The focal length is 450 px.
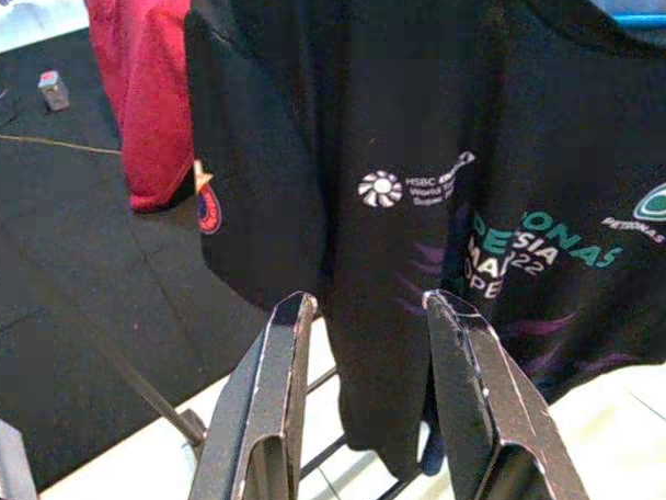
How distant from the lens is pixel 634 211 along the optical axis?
1.004ft

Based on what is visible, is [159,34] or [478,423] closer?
[478,423]

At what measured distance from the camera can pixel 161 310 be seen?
3.472ft

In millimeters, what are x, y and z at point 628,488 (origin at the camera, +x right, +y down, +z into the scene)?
(517, 417, 768)

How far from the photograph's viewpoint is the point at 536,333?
426 mm

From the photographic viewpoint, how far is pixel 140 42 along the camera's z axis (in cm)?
117.9

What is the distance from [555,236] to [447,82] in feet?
0.549

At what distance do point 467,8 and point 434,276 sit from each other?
0.606 ft

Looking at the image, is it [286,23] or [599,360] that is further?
[599,360]

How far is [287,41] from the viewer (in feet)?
0.729

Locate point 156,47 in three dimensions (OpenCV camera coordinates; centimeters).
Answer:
(-45.6, -52.1, 114.7)

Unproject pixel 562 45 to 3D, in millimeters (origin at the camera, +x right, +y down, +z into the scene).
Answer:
(115, -102, 220)

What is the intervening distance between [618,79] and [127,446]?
0.965 metres

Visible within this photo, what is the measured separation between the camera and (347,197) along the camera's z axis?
291 mm

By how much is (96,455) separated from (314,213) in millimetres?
830

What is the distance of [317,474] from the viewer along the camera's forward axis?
0.825 metres

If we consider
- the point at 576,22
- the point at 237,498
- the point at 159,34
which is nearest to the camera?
the point at 237,498

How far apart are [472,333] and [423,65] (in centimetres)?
17.9

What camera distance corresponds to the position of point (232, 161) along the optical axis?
0.262m

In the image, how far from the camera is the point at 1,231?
1.248ft

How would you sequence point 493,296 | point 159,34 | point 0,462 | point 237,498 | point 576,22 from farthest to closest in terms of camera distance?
point 159,34
point 0,462
point 493,296
point 576,22
point 237,498

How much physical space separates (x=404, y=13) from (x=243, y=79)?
0.086m

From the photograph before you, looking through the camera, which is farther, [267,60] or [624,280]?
[624,280]
